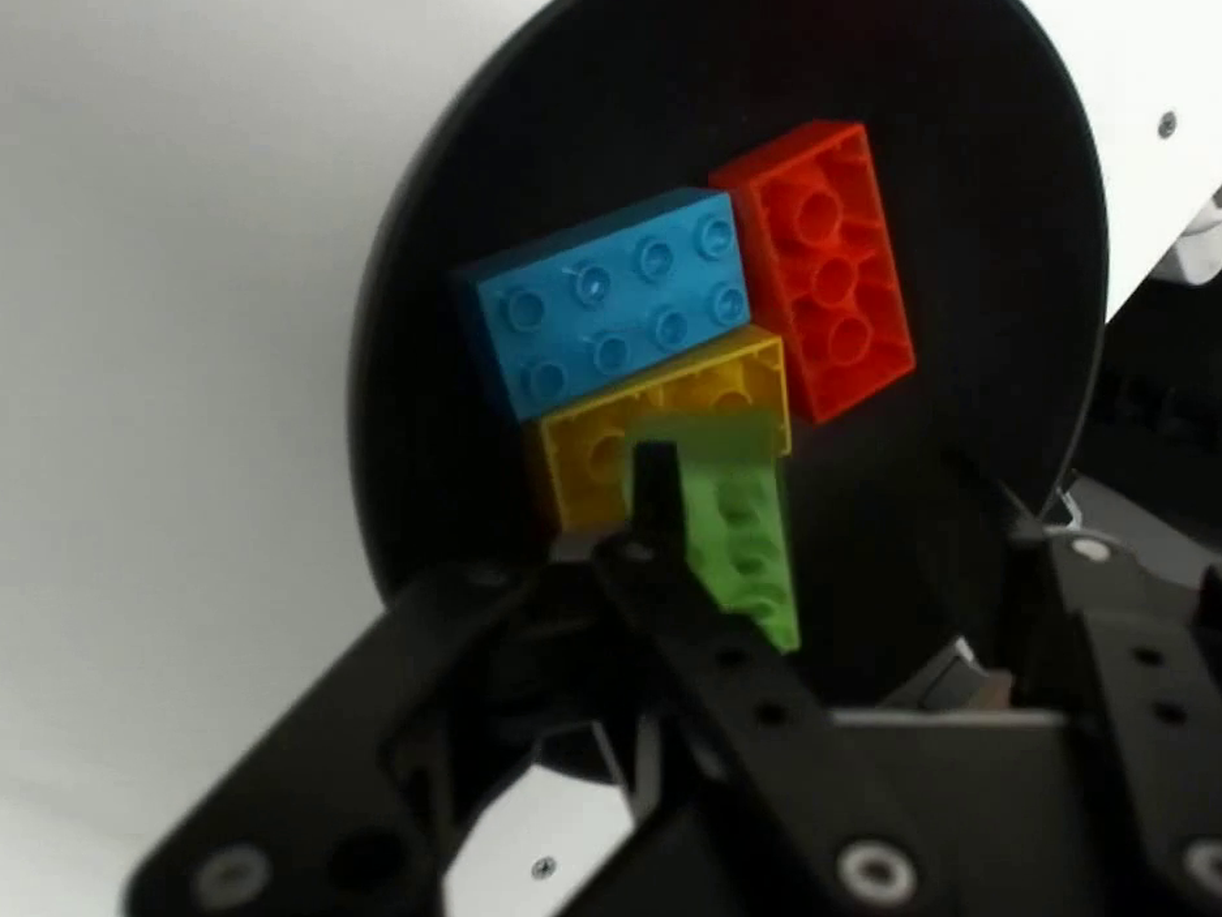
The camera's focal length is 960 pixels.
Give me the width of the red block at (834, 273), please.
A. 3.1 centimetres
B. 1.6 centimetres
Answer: A. 3.1 centimetres
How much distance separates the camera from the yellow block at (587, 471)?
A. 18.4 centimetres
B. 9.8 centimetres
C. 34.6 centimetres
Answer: A. 18.4 centimetres
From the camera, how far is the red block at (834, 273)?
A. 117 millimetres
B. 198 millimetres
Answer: B. 198 millimetres
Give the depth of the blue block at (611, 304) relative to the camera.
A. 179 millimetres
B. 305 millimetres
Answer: A. 179 millimetres
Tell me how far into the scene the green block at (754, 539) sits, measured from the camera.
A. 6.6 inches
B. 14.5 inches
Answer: A. 6.6 inches
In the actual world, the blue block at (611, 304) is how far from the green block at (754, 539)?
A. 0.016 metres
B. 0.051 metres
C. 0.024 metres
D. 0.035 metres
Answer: B. 0.051 metres
